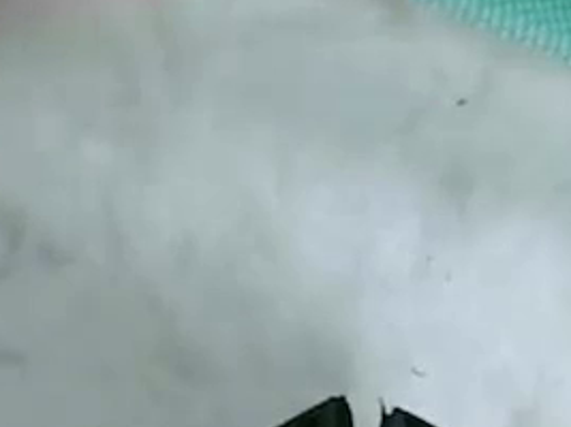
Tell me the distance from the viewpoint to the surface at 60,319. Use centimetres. 16 centimetres
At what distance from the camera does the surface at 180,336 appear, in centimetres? 16 centimetres
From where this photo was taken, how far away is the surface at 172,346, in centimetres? 16 centimetres
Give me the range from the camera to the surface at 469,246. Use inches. 6 inches
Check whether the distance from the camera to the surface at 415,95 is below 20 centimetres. yes
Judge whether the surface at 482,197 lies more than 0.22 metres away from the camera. no
